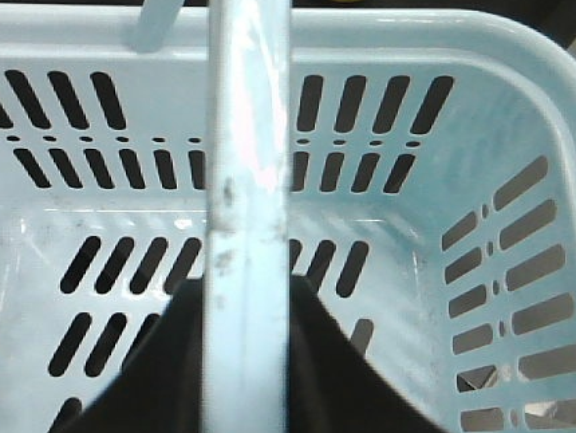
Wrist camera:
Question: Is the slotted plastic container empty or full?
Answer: It looks empty

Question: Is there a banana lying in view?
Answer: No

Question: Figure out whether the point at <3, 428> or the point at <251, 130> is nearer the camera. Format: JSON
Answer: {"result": "point at <251, 130>"}

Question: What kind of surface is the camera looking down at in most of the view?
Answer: It is looking down at light blue plastic with rows of elongated slots.

